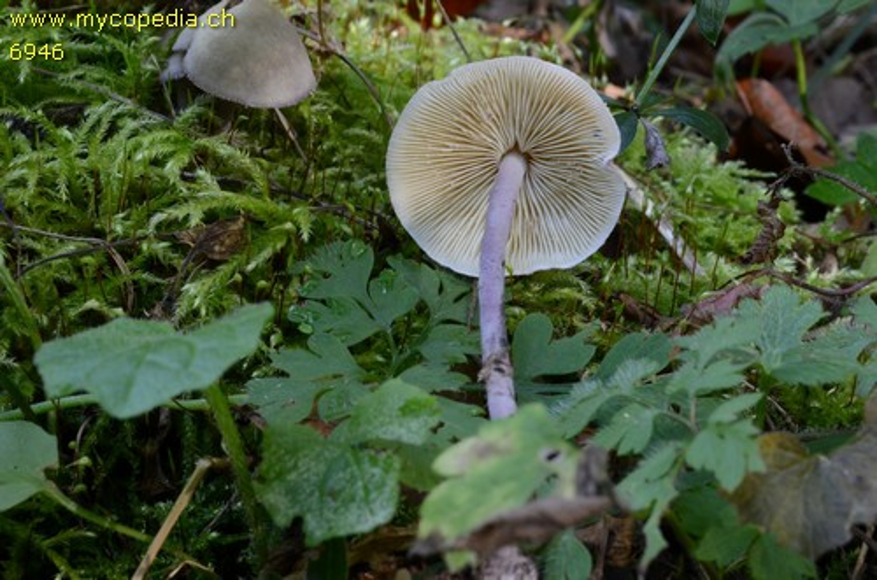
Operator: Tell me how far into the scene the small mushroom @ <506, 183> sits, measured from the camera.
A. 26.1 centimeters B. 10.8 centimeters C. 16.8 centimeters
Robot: A
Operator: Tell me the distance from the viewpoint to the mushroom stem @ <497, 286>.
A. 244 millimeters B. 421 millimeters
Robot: A
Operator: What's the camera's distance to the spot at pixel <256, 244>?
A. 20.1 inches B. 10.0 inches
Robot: B
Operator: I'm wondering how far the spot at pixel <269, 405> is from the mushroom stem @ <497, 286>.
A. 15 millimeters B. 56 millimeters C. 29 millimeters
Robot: B
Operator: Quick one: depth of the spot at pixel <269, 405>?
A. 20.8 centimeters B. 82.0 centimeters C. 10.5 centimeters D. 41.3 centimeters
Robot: A
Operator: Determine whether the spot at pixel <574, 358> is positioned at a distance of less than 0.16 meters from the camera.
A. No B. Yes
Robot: A
